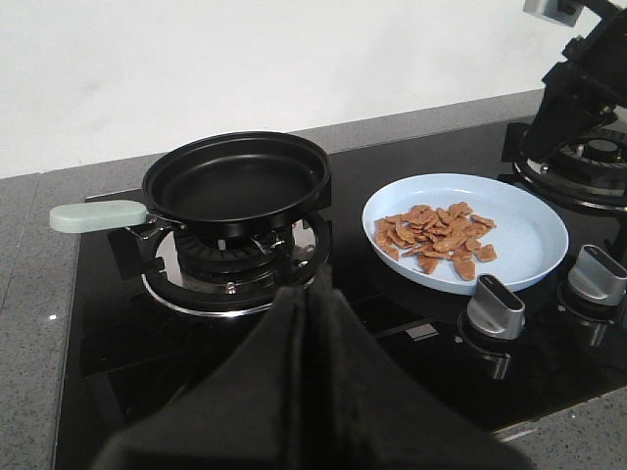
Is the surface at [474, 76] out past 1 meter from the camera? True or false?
False
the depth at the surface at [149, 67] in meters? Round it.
0.61 meters
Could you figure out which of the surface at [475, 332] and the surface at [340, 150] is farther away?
The surface at [340, 150]
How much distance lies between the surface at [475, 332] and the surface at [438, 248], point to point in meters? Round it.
0.09 meters
